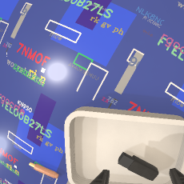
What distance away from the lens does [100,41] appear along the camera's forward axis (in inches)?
6.96

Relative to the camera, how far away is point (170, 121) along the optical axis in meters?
0.147

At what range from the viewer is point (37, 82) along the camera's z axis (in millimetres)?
199

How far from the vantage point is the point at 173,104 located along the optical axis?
166 millimetres

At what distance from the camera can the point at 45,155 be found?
210 millimetres

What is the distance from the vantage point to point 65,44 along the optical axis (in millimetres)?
186

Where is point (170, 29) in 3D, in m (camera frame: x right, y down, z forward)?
(0.090, -0.080, 0.158)

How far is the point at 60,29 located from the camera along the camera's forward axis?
185 millimetres

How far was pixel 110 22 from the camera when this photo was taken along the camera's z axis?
0.565 feet

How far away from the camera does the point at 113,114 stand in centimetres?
15.9
